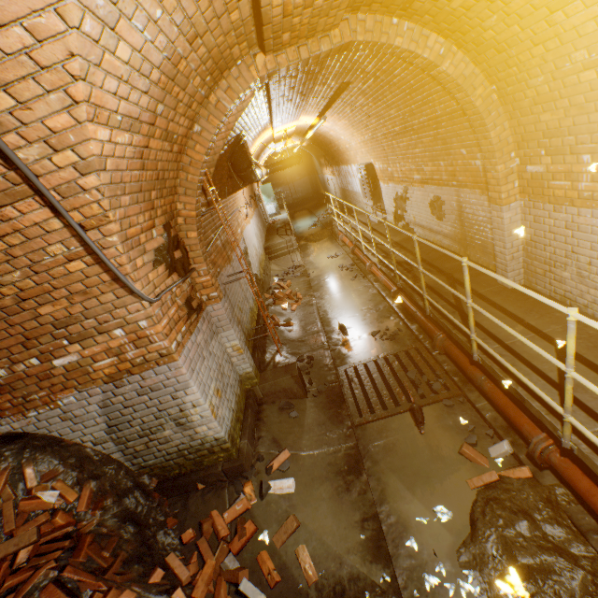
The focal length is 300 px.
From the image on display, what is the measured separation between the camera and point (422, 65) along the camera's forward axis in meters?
3.51

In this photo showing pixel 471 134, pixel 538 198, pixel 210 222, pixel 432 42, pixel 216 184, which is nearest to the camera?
pixel 432 42

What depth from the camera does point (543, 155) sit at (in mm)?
3385

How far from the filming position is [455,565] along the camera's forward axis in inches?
108

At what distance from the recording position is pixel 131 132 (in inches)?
85.7

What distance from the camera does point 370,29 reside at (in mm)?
3189

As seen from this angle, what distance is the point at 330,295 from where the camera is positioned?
8.75 m

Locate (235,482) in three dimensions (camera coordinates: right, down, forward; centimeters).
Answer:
(-77, 224, 365)

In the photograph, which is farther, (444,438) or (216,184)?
(216,184)

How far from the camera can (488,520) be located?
2.87 meters

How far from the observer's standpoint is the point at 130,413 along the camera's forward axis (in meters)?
3.37

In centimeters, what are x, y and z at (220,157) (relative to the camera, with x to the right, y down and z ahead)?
(-148, -265, 560)

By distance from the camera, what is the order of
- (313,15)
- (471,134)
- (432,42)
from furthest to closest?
(471,134)
(432,42)
(313,15)

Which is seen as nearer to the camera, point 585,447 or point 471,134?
point 585,447

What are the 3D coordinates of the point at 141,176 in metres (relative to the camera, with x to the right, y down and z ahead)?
(-1.36, -1.06, 2.59)

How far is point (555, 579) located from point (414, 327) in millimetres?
3885

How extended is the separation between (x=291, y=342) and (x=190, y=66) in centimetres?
519

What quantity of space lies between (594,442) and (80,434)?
485 centimetres

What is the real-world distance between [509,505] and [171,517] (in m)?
3.71

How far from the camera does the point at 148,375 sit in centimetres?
317

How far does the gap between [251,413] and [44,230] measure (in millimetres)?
3381

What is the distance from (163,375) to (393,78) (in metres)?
5.38

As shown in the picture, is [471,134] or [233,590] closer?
[233,590]
